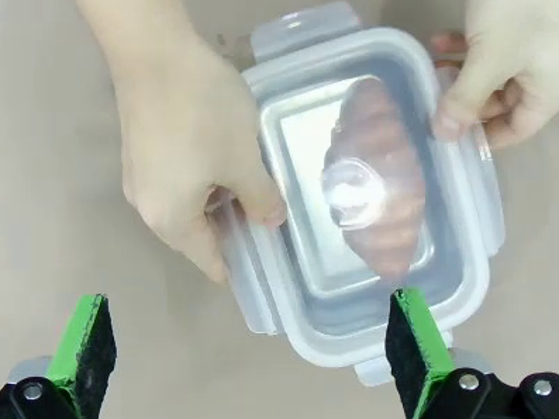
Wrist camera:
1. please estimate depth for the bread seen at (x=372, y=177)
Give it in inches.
13.1 inches
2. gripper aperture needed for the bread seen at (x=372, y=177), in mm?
68 millimeters
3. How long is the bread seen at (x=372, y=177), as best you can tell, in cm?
13.9 centimeters
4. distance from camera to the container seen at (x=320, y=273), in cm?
37.5 centimeters
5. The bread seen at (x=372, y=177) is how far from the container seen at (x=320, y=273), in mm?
89 millimeters
